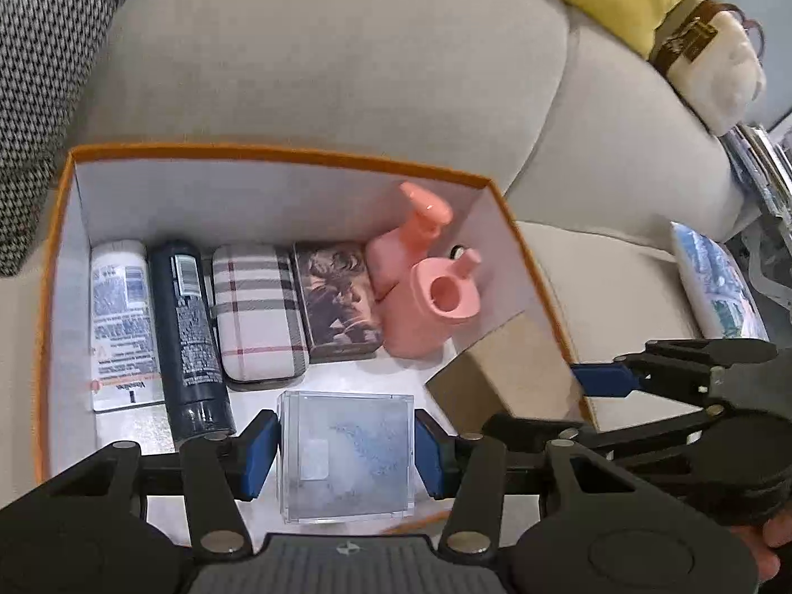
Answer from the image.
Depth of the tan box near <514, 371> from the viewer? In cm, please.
17.5 centimetres
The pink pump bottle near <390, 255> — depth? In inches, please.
12.2 inches
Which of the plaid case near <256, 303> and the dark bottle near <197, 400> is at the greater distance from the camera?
the plaid case
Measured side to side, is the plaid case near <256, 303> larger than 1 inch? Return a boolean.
true
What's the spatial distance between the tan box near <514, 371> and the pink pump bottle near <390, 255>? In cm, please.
15.8 centimetres
